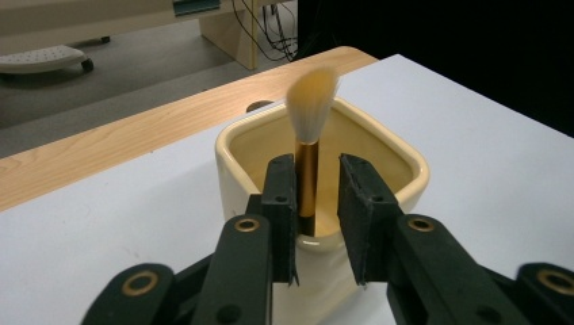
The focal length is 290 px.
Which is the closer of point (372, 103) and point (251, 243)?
point (251, 243)

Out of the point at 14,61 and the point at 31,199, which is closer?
the point at 31,199

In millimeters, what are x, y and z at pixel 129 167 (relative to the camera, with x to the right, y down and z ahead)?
(-144, 4, 267)

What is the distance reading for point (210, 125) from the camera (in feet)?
1.142

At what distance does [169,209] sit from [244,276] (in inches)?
8.09

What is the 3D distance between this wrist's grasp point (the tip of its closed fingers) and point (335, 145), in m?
0.074

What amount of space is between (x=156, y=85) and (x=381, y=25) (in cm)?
109.9

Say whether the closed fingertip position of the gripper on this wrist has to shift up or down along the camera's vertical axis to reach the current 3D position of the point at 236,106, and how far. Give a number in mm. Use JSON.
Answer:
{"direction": "up", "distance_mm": 80}

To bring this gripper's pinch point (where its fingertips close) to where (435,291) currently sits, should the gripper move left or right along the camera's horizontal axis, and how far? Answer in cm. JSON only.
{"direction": "right", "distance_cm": 1.6}

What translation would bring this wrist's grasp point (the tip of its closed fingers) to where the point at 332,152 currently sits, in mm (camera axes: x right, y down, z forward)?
(19, -14, 73)

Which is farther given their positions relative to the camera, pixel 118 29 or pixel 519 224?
pixel 118 29

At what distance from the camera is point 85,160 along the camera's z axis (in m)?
0.295

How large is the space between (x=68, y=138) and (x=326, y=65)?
359mm

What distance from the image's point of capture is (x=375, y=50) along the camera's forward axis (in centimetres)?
134.2

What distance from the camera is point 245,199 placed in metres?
0.115

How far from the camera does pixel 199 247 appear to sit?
0.217 metres

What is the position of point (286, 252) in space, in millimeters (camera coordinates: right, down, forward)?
(0, 23, 77)

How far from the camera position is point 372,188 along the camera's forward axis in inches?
3.21

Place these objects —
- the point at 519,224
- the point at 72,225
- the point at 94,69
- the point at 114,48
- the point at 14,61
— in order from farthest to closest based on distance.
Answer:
the point at 114,48, the point at 94,69, the point at 14,61, the point at 519,224, the point at 72,225

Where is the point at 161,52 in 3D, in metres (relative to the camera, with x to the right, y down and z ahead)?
(-0.735, -0.647, 1.711)

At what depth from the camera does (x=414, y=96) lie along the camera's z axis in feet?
1.255

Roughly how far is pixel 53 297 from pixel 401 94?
0.399 meters

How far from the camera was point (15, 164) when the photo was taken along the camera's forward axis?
28.6 centimetres

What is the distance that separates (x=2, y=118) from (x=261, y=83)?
1.424m

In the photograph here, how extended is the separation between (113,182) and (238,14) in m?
1.399

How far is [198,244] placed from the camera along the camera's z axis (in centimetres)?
21.8

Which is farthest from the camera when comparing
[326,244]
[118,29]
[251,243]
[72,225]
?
[118,29]
